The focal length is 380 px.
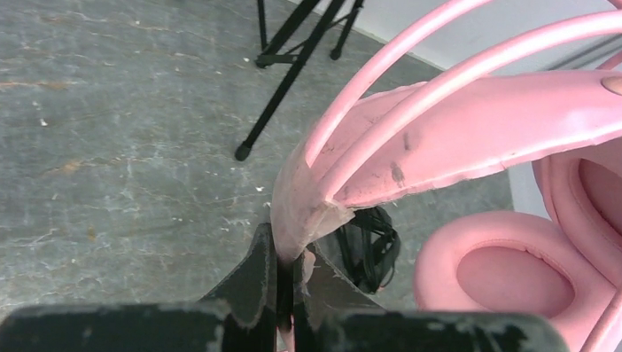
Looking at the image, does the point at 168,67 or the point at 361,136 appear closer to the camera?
the point at 361,136

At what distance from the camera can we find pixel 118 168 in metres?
0.439

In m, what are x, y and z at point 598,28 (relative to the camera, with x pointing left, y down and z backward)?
(-0.069, -0.035, -0.095)

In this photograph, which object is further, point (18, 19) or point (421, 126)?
point (18, 19)

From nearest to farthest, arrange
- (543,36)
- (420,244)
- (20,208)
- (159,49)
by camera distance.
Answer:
(543,36), (20,208), (159,49), (420,244)

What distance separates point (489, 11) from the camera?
0.732 metres

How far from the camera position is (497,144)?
10.7cm

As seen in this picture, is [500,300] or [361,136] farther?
[500,300]

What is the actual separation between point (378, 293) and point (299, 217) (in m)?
0.523

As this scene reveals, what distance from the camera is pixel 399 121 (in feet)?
0.312

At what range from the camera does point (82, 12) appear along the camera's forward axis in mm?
470

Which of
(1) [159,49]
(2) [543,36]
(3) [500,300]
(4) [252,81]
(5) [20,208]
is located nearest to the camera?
(2) [543,36]

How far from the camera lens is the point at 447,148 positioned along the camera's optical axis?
10.7cm

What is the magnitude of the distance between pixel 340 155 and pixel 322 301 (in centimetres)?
4.0

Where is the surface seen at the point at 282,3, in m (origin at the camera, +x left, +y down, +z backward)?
(0.050, -0.295, -0.658)

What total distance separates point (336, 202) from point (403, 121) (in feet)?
0.090

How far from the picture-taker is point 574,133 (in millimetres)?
108

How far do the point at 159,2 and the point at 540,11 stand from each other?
0.667 metres

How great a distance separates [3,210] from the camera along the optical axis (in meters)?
0.369

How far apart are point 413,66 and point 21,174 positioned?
70.0 centimetres

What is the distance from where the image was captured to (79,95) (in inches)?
17.29

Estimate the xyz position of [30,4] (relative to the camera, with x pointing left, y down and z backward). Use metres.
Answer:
(0.333, -0.203, -0.439)

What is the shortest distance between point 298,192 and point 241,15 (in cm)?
56.9
